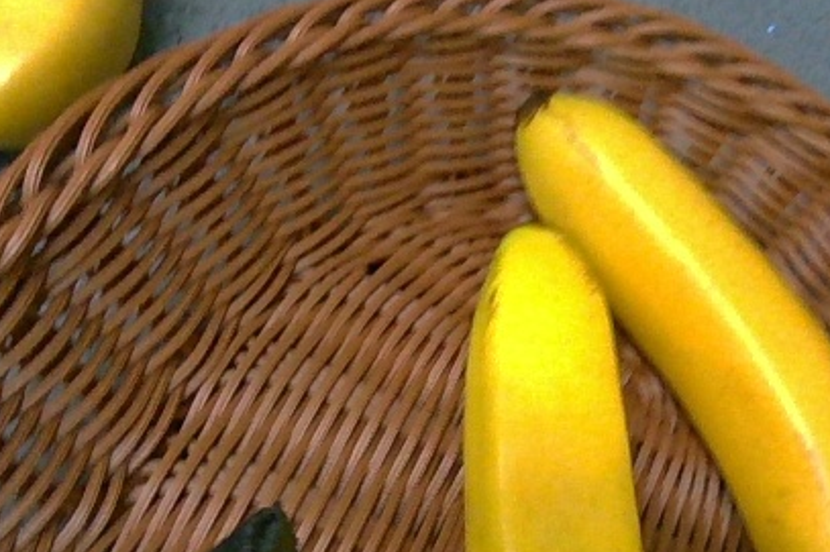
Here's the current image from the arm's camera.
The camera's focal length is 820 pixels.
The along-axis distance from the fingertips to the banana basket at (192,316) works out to 10.1 cm.
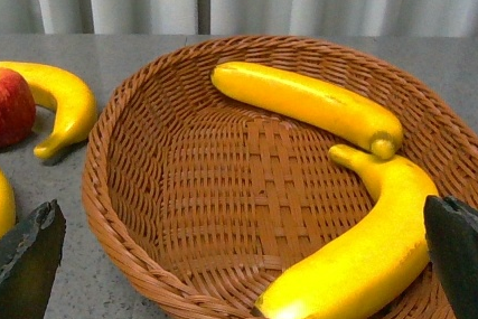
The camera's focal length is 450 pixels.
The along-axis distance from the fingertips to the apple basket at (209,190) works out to 18.4 cm.
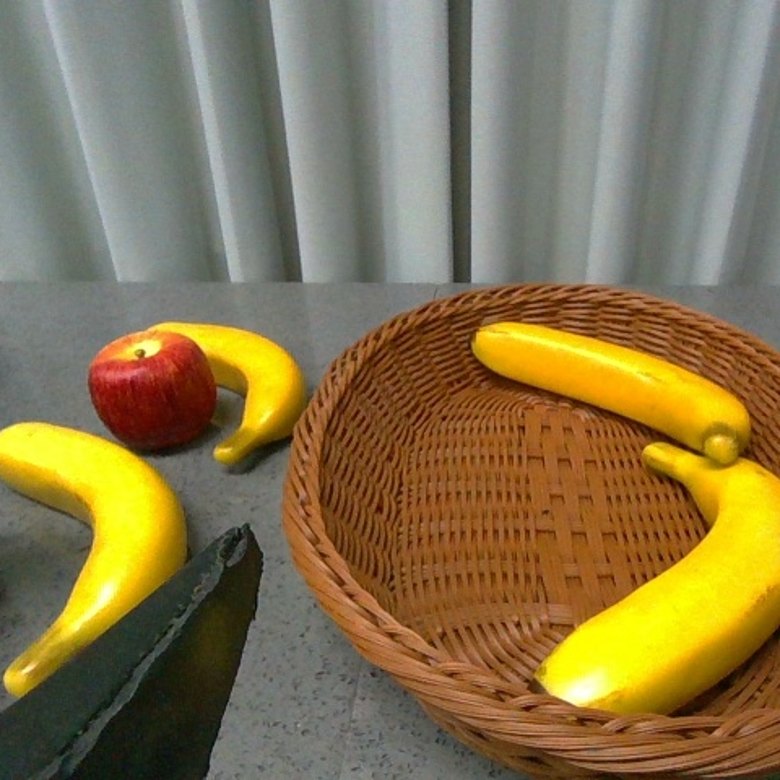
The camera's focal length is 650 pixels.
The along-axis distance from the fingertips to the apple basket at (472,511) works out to 18.3 cm.
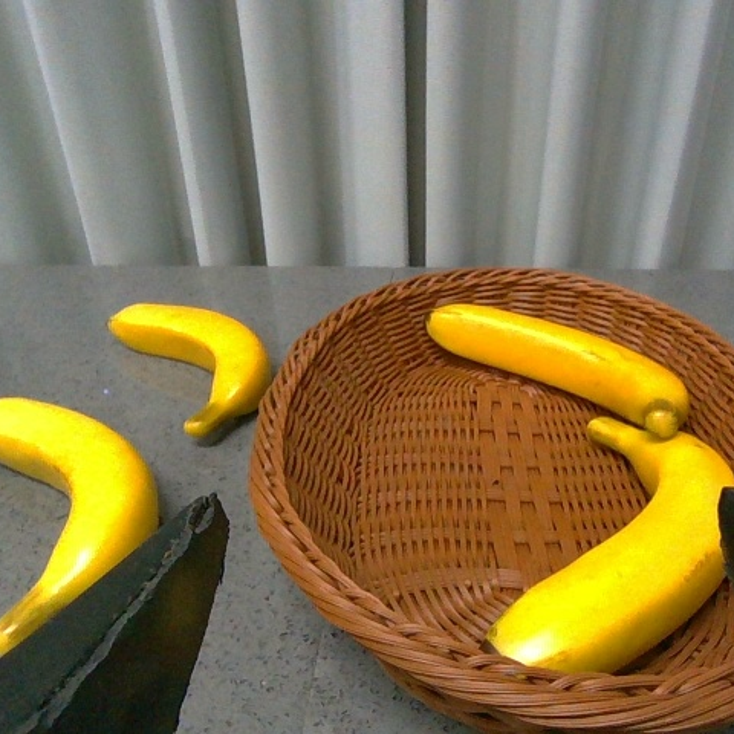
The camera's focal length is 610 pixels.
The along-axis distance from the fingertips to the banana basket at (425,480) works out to 18.3 cm.
